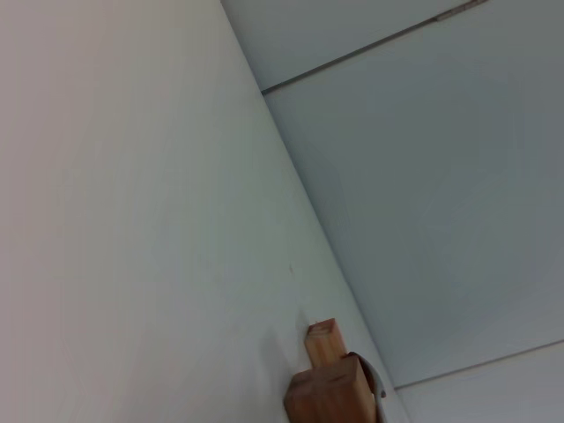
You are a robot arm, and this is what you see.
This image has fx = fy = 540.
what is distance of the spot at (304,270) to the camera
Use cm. Approx. 34.3 centimeters.
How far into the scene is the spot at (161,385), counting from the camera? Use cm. Approx. 11.9 centimeters.
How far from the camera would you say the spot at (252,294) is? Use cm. Approx. 21.1 centimeters.
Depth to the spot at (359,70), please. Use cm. Approx. 45.7 centimeters.
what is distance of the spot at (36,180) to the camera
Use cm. Approx. 10.3 centimeters.
